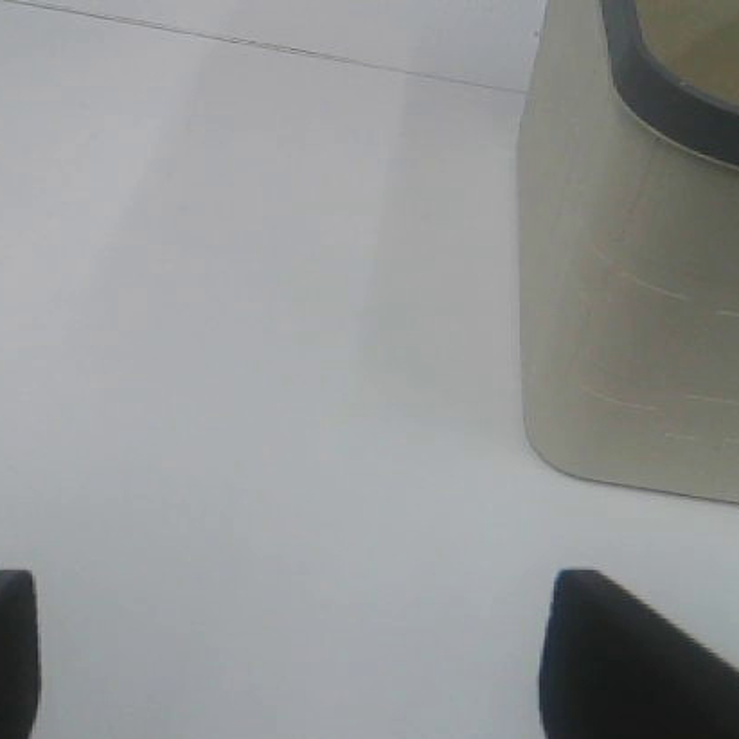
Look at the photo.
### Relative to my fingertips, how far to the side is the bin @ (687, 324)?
16.3 centimeters to the right

